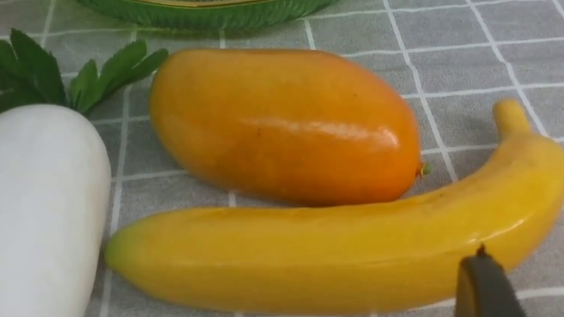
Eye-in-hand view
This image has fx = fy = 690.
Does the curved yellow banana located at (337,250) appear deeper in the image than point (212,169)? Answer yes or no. no
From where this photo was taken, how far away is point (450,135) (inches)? Point (450,135) sits 12.5 inches from the camera.
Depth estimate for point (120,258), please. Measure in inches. The depth of point (120,258) is 9.7 inches.
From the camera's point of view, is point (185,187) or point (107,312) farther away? Given point (107,312) and point (185,187), the farther one from the lens is point (185,187).
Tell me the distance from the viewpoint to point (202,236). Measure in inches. The distance between the lens and point (202,236) is 9.4 inches.
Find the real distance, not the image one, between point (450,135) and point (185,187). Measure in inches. Measured in 3D, the distance from point (450,135) to point (185,187) is 4.9 inches.
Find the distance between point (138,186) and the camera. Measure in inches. The range from the camera to point (138,186) is 11.8 inches.
